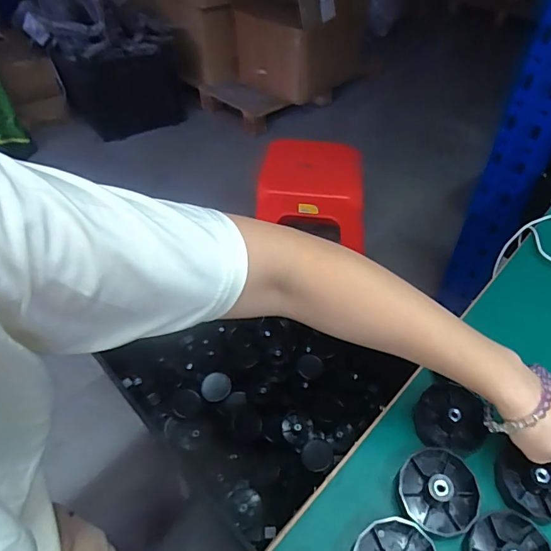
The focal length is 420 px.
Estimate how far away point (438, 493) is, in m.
0.349
